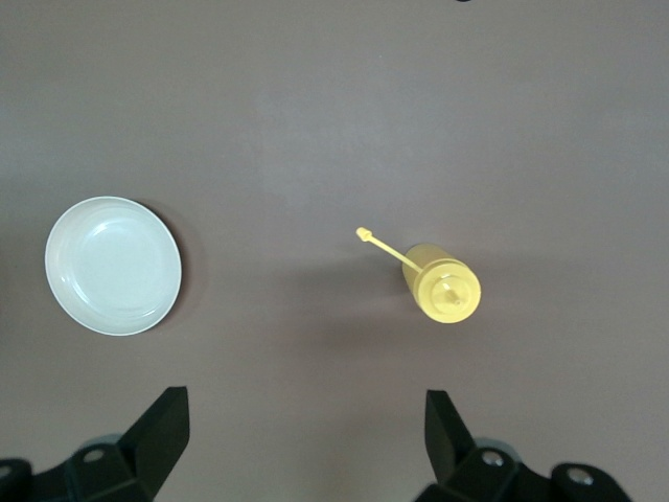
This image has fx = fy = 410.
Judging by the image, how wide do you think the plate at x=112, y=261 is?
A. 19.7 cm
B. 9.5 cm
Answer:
A. 19.7 cm
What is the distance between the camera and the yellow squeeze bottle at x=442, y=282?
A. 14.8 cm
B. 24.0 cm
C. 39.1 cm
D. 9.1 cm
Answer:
C. 39.1 cm
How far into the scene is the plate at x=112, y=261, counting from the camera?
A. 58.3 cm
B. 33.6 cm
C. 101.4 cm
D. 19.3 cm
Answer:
A. 58.3 cm
